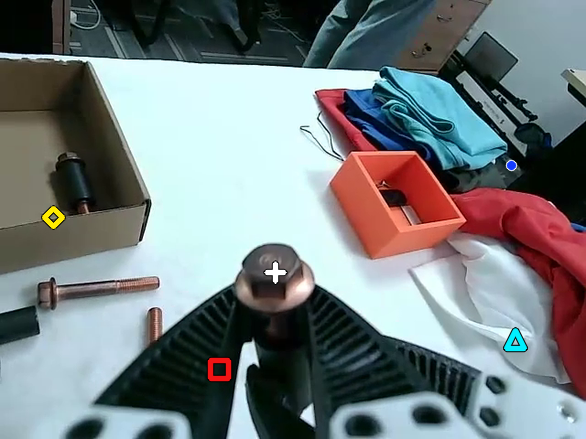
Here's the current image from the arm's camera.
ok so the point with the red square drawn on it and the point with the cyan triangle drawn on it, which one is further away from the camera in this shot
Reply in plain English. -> It's the point with the cyan triangle drawn on it.
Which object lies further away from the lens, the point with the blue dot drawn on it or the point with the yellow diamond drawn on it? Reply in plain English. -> The point with the blue dot drawn on it is the more distant one.
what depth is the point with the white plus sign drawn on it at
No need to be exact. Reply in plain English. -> 112 mm, roughly.
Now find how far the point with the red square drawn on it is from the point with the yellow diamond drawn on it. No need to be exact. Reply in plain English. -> The distance is about 266 mm.
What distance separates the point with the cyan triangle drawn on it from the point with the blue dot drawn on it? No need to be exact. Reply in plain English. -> About 2359 mm.
